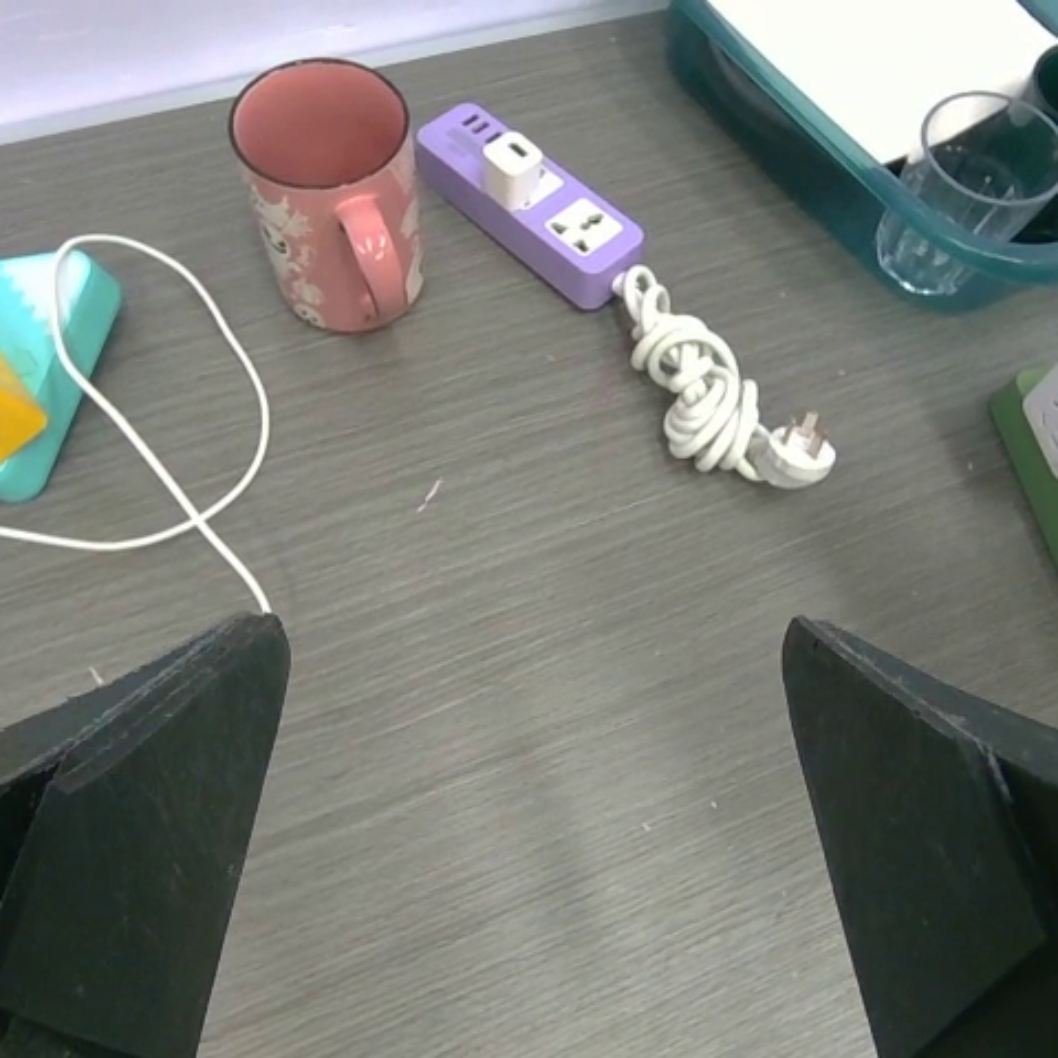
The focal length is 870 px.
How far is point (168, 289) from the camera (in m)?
0.509
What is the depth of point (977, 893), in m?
0.085
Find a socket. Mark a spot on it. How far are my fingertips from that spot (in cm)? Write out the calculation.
Where the fingertips would meet: pixel (533, 640), depth: about 14.9 cm
Socket: pixel (598, 243), depth: about 49.4 cm
Forward = object depth - fingertip depth = 49.4 - 14.9 = 34.5 cm
Right of the fingertips: about 2.9 cm
Down from the fingertips: about -18.4 cm
Straight-line distance = sqrt(forward^2 + right^2 + down^2) = sqrt(34.5^2 + 2.9^2 + (-18.4)^2) = 39.2 cm
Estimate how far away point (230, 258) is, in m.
0.520
